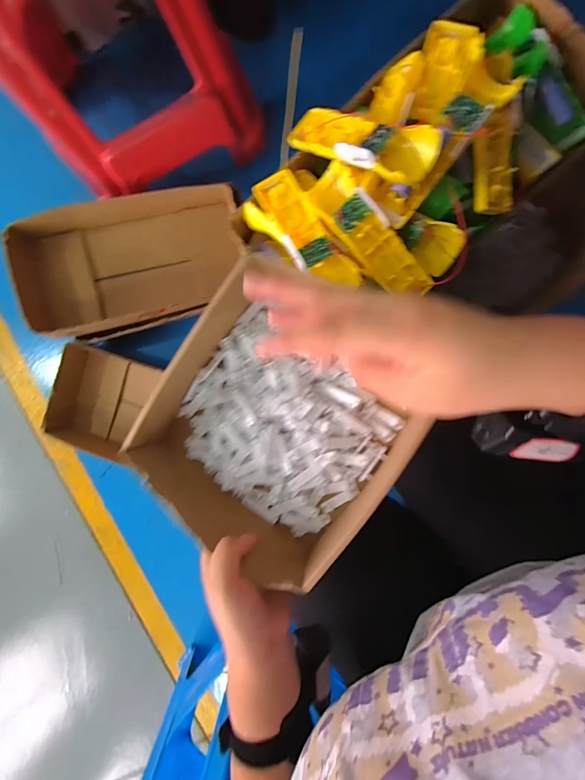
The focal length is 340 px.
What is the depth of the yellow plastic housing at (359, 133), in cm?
33.4
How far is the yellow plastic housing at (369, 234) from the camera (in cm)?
35.5
